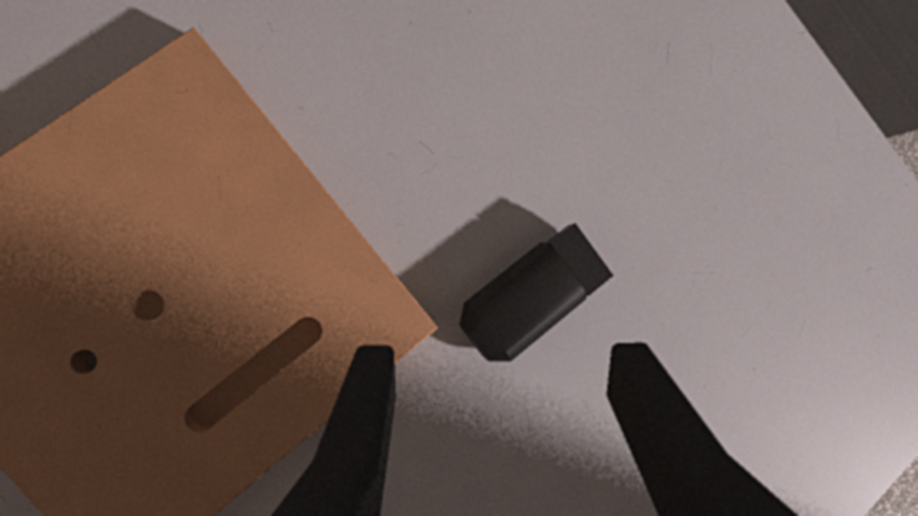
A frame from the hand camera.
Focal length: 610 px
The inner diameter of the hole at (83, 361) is 7 mm.
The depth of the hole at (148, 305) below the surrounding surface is 5 mm.
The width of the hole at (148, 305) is 9 mm.
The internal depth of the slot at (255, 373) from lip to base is 9 mm.
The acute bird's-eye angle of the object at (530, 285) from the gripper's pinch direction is 37°.
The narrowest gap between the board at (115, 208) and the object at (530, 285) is 8 mm.
